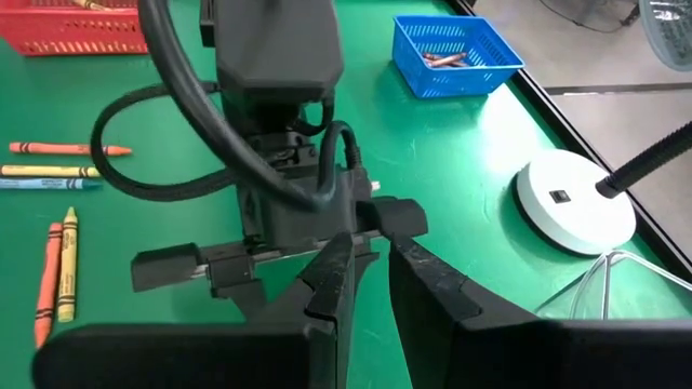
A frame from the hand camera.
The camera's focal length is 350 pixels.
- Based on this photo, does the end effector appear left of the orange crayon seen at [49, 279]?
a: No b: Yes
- a: No
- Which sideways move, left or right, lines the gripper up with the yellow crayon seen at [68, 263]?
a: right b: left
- b: left
